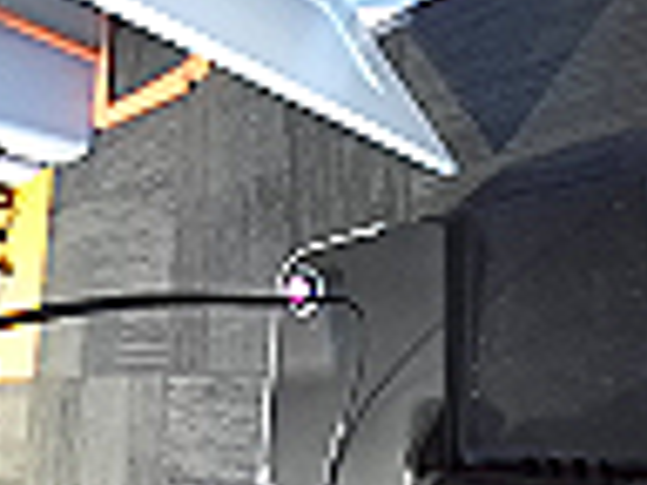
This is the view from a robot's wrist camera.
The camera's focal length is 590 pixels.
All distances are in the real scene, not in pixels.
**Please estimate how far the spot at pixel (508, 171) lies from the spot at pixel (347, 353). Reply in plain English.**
My estimate is 393mm.

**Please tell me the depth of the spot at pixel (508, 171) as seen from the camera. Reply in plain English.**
Maybe 843mm.

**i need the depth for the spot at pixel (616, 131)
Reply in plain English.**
Estimated at 751mm.

